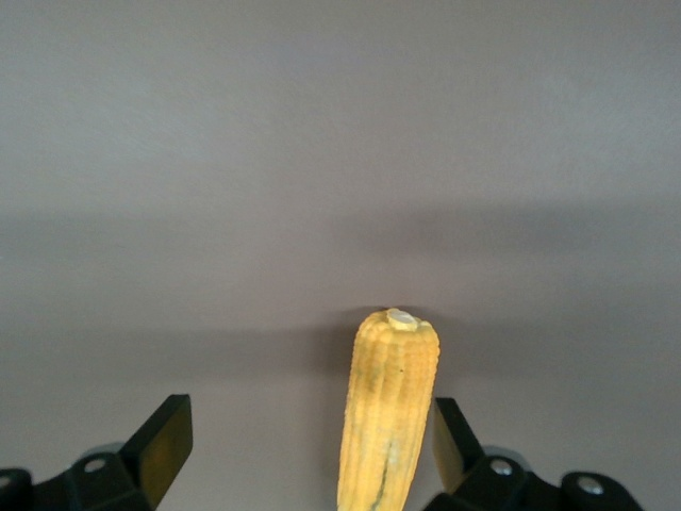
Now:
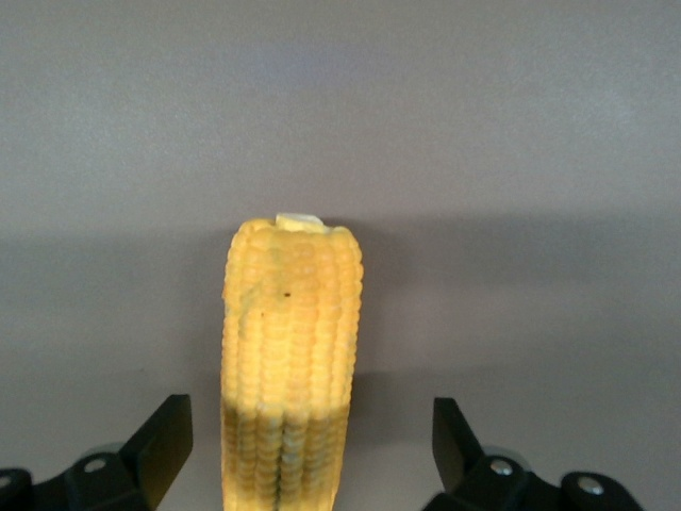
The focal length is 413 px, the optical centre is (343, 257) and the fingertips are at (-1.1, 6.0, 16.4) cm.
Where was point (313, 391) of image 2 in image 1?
[410, 423]
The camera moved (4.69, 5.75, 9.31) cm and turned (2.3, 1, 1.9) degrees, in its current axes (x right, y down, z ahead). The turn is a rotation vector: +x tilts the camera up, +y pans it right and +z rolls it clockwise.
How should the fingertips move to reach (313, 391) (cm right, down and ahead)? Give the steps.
Match in image 1: (410, 423)
Lens distortion: small
Without the rotation = (410, 423) rotated by (-2.3, -1, -1.9) degrees = (410, 440)
Disparity in x = 410 − 313 = 97 px
Pixels from centre = 410 − 343 = 67 px
Depth = (focal length × move right − pixels from centre × move ahead) / disparity = (413 × 4.69 − 67 × 9.31) / 97 = (1936.97 − 623.77) / 97 = 1313.2 / 97 = 13.5 cm
Right of the camera = (x − centre x) × depth / focal length = (313 − 343) × 13.5 / 413 = -1.0 cm
Down from the camera = (y − centre y) × depth / focal length = (391 − 257) × 13.5 / 413 = 4.4 cm
From the fingertips = (right, down, depth) − fingertips = (-1.0, 4.4, 13.5) − (-1.1, 6.0, 16.4) = (0.1, -1.6, -2.9) cm
If I closed now, would that point be between the fingertips? no
